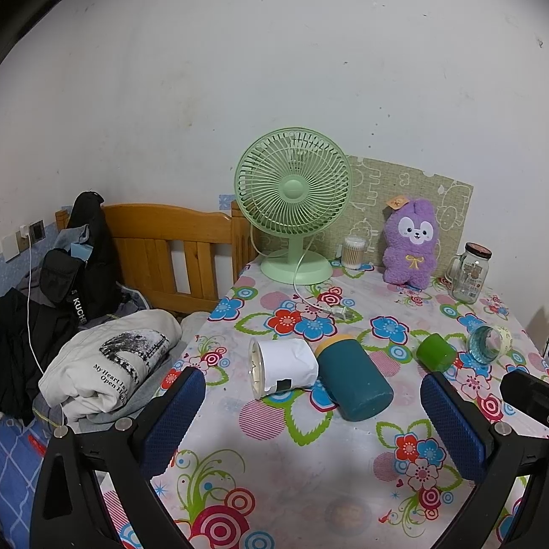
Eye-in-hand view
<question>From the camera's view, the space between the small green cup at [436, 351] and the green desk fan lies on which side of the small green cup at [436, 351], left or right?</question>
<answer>left</answer>
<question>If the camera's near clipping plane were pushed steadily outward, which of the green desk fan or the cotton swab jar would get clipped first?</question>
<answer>the green desk fan</answer>
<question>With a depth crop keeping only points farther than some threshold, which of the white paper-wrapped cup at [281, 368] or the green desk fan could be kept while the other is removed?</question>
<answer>the green desk fan</answer>
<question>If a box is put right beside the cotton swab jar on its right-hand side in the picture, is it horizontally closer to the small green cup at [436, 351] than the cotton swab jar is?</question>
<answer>yes</answer>
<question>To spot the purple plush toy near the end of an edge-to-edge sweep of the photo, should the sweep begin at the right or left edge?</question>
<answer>left</answer>
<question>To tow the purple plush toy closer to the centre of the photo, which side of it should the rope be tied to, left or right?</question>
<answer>left</answer>
